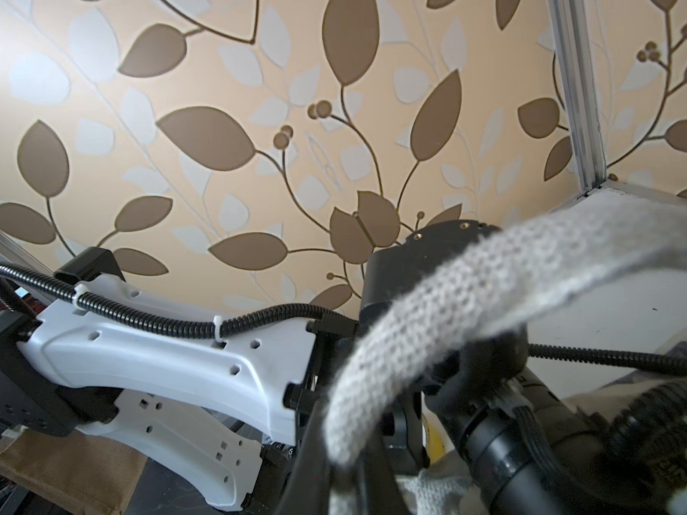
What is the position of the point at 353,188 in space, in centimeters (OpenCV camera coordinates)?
(2.1, -12.8, 56.9)

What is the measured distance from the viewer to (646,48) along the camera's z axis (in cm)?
42.0

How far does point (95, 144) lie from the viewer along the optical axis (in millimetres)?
469

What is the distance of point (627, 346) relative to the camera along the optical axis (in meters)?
0.370

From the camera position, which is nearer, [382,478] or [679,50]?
[382,478]

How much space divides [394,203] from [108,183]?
0.522 meters

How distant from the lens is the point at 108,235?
0.534 metres

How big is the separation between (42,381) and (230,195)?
387 millimetres

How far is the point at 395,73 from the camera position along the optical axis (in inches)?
19.46

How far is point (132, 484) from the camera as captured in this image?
63.7 centimetres

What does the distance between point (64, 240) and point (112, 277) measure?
0.464 m

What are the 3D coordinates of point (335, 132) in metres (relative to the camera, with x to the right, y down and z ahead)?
(-0.013, -0.213, 0.520)

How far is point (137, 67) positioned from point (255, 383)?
50.5 centimetres

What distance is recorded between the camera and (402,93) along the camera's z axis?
0.509 meters

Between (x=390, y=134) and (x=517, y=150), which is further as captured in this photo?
(x=517, y=150)

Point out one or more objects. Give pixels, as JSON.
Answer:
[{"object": "limp webbing handle", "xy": [456, 321]}]

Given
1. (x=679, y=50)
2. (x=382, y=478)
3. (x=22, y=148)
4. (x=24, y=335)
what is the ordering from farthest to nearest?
(x=22, y=148) > (x=679, y=50) > (x=24, y=335) > (x=382, y=478)

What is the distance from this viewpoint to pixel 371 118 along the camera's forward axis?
519 mm
